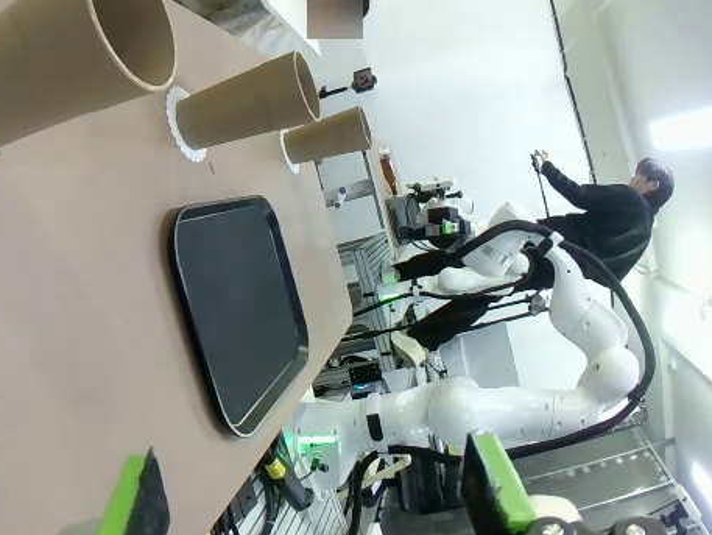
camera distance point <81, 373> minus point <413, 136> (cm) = -300
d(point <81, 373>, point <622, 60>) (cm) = 410
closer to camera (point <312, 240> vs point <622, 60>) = point <312, 240>
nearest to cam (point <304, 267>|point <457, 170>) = point <304, 267>
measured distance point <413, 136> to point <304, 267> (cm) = 253
